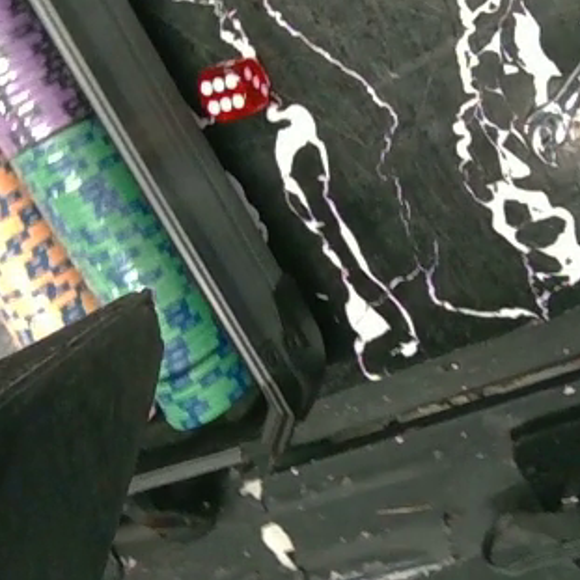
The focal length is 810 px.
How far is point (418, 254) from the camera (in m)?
0.292
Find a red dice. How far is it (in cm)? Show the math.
Location: (234, 84)
Edge pixels: (199, 98), (268, 81)
Size in pixels = sqrt((268 - 199)^2 + (98 - 81)^2) = 71 px
Real size: about 2.4 cm
Distance from the camera = focal length * real size / size in pixels = 810 * 2.4 / 71 = 27.4 cm
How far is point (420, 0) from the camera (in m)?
0.258
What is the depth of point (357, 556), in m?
0.357
